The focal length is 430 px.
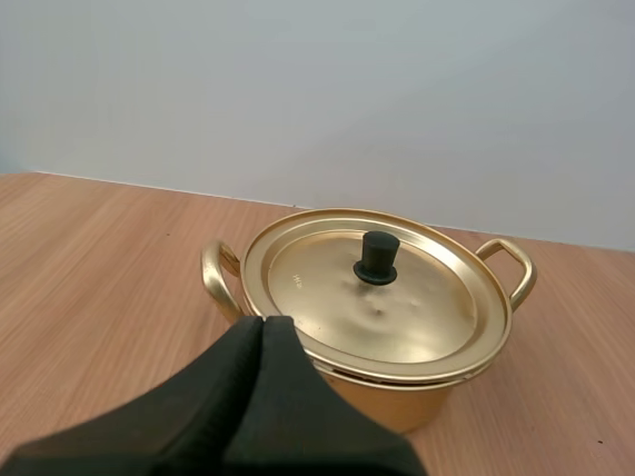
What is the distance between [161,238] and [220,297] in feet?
0.675

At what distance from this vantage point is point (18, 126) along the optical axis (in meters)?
0.457

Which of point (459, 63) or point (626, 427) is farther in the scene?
point (459, 63)

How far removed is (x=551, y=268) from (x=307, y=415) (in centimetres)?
46.4

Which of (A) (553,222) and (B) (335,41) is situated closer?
(B) (335,41)

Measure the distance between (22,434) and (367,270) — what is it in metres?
0.210

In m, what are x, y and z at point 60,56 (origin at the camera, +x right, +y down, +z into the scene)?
(-0.254, -0.180, 0.415)

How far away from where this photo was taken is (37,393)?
25.2 cm

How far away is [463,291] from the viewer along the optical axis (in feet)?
0.920

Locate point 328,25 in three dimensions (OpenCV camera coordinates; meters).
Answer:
(0.010, -0.198, 0.394)

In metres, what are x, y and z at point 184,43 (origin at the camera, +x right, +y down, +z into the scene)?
(-0.128, -0.187, 0.406)

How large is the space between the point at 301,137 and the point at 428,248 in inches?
7.95

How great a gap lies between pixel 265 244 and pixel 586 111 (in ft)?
1.180

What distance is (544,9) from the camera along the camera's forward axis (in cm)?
38.1

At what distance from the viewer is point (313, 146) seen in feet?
1.503

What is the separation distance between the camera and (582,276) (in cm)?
45.3

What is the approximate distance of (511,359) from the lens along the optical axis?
332 millimetres

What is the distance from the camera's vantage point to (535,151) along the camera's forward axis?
0.453 m

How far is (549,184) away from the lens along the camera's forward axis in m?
0.470

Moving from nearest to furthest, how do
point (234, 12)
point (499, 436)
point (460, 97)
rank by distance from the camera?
point (499, 436) < point (234, 12) < point (460, 97)

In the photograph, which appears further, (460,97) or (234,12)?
(460,97)

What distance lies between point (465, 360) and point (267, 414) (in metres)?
0.183

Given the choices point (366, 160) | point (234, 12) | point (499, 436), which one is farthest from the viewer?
point (366, 160)
